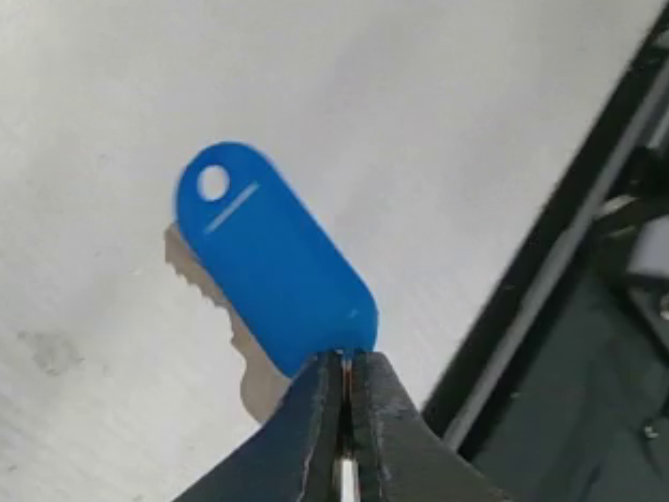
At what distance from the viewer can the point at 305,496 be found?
88 mm

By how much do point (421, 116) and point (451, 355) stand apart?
8.3cm

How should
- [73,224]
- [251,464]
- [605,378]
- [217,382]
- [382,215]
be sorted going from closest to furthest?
[251,464]
[73,224]
[217,382]
[382,215]
[605,378]

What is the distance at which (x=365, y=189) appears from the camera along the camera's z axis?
29.8cm

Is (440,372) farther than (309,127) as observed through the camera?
Yes

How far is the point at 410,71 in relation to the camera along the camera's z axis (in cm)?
30.6

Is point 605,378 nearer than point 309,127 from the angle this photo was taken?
No

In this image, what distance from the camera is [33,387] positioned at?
0.779 feet

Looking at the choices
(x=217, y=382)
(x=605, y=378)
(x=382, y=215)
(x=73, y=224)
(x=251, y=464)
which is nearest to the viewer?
(x=251, y=464)

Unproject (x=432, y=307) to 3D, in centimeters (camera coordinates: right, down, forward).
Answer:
(3.4, 1.9, 31.7)

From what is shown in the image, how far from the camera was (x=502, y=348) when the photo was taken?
33.5 cm

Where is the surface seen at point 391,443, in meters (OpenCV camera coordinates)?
(0.006, 0.021, 0.102)

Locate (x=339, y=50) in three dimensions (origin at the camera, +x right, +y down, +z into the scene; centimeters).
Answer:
(0.2, -6.2, 28.8)

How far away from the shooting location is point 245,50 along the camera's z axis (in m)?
0.269

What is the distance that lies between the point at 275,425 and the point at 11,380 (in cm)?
14.7

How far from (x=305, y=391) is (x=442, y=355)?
20.4cm

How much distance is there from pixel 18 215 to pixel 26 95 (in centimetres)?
3.0

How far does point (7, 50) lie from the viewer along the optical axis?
0.750ft

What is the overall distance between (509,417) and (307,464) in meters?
0.254

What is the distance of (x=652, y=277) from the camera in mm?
373

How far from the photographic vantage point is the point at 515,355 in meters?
0.339

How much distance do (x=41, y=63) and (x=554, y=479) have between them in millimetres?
240
